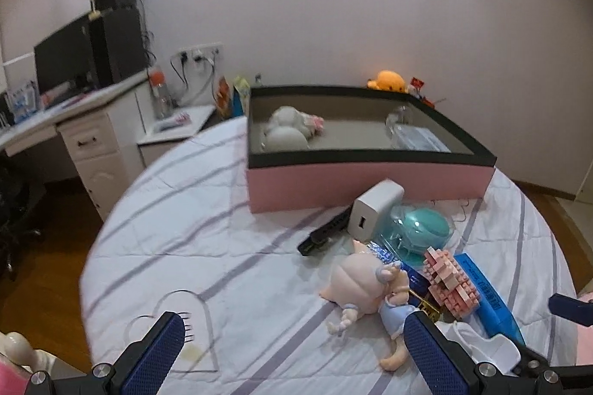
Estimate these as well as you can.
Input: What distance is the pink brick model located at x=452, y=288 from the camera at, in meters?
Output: 0.139 meters.
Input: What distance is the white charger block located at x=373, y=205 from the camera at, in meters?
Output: 0.196 meters.
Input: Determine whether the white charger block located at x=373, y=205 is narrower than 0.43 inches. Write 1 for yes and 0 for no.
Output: 0
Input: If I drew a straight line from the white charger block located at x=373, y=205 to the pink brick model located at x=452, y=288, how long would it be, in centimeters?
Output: 8.7 centimeters.
